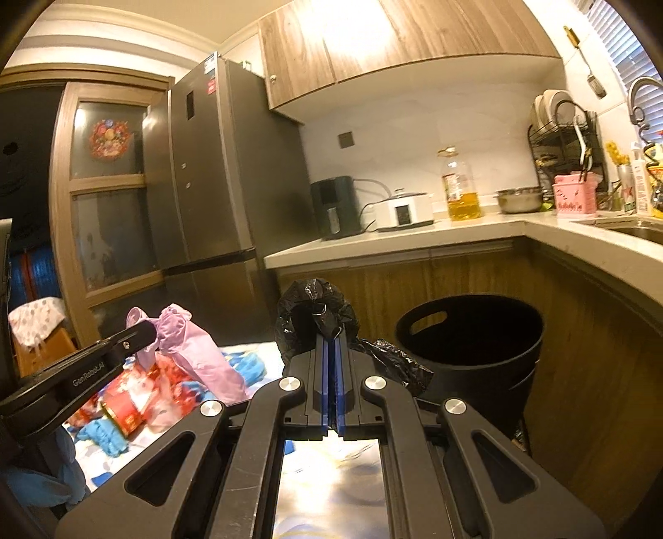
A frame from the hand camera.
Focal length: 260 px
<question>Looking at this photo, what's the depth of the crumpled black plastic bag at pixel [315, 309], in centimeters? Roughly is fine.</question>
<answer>12 cm</answer>
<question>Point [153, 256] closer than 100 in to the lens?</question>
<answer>yes</answer>
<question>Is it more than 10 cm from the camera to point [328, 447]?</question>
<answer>yes</answer>
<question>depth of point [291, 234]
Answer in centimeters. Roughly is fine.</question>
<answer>124 cm</answer>
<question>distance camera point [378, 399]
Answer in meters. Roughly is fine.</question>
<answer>0.07 m</answer>
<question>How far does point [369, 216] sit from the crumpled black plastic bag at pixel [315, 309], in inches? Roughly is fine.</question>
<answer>50 in</answer>
